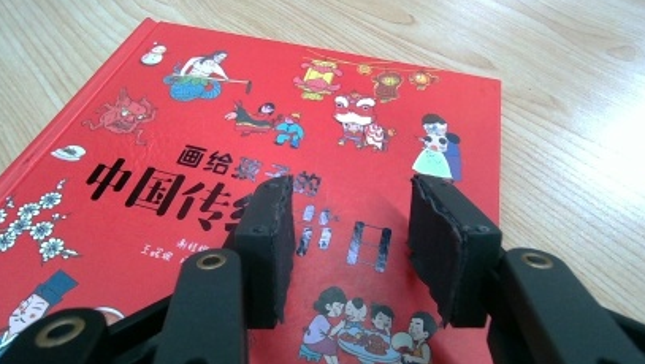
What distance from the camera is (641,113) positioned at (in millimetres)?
153

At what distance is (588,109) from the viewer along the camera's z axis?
0.154 meters

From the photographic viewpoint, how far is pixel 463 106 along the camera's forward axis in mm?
141

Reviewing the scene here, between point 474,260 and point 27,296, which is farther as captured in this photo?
point 27,296

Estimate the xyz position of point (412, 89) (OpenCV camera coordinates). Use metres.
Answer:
(0.039, -0.040, 0.147)

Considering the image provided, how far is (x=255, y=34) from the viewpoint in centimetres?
18.6

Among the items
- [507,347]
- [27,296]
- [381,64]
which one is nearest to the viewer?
[507,347]

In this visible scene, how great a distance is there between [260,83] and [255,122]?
23 millimetres

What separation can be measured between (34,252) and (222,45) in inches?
4.45

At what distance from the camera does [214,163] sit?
0.128m

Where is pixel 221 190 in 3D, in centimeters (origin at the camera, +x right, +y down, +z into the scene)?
(-3.6, 0.3, 12.1)

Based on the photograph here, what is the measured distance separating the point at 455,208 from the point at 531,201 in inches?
2.95

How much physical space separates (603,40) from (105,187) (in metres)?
0.245

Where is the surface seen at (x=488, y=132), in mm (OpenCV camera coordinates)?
(65, -20, 134)

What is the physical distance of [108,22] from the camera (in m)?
0.194

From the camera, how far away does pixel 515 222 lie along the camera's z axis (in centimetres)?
12.6

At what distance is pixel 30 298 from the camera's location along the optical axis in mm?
103

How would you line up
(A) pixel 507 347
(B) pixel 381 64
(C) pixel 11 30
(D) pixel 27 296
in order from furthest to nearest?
(C) pixel 11 30 → (B) pixel 381 64 → (D) pixel 27 296 → (A) pixel 507 347

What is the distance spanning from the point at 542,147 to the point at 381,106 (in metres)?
0.070

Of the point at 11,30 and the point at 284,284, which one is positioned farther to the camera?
the point at 11,30

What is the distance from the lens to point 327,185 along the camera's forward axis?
12.2 centimetres

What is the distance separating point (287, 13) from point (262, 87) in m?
0.073

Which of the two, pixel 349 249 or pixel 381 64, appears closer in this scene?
pixel 349 249
